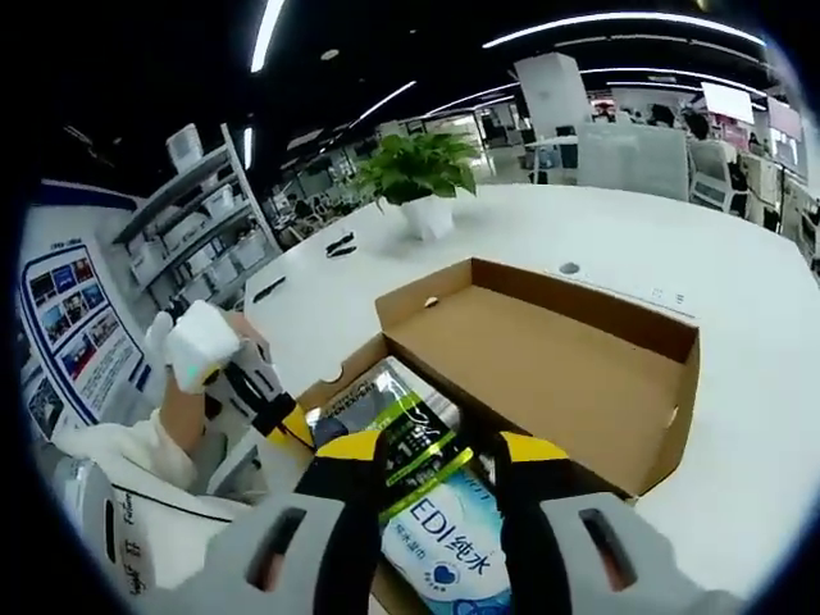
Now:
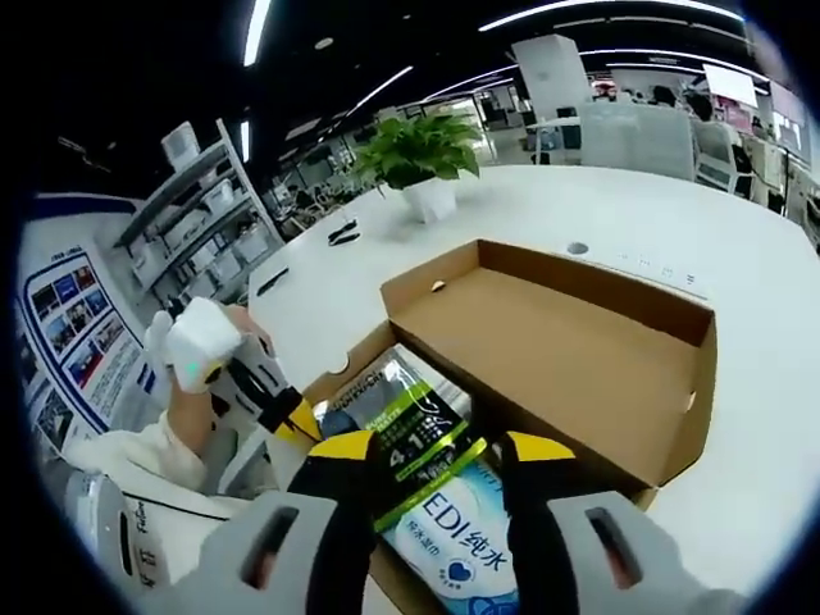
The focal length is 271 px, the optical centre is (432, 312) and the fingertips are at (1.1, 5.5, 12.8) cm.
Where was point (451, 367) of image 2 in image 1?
[441, 379]
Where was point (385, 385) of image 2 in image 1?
[376, 395]
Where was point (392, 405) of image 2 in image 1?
[382, 414]
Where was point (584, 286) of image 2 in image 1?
[574, 305]
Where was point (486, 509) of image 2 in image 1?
[471, 514]
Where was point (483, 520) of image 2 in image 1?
[468, 525]
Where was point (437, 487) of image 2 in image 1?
[424, 493]
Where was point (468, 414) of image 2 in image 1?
[456, 425]
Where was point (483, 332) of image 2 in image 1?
[473, 347]
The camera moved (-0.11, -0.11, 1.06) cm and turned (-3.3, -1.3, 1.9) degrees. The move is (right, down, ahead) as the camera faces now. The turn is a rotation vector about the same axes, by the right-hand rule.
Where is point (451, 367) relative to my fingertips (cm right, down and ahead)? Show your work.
In image 1: (441, 379)
Lens distortion: small
Without the rotation = (441, 379) rotated by (3.3, 1.3, -1.9) degrees = (449, 362)
Parallax in y = 362 - 367 = -5 px, too small to triangulate
Depth ≈ 22.5 cm
Right of the camera = (x - centre x) · depth / focal length = (451 - 432) · 22.5 / 271 = 1.6 cm
Down from the camera = (y - centre y) · depth / focal length = (367 - 312) · 22.5 / 271 = 4.6 cm
From the fingertips = (right, down, depth) - fingertips = (1.6, 4.6, 22.5) - (1.1, 5.5, 12.8) = (0.5, -0.9, 9.7) cm
Between the fingers? no
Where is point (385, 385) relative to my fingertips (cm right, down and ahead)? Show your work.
In image 1: (376, 395)
Lens distortion: small
Without the rotation = (376, 395) rotated by (3.3, 1.3, -1.9) degrees = (386, 380)
Parallax in y = 380 - 385 = -5 px, too small to triangulate
Depth ≈ 25.8 cm
Right of the camera ≈ -4.7 cm
Down from the camera ≈ 7.2 cm
From the fingertips = (right, down, depth) - fingertips = (-4.7, 7.2, 25.8) - (1.1, 5.5, 12.8) = (-5.8, 1.7, 13.0) cm
Between the fingers? no
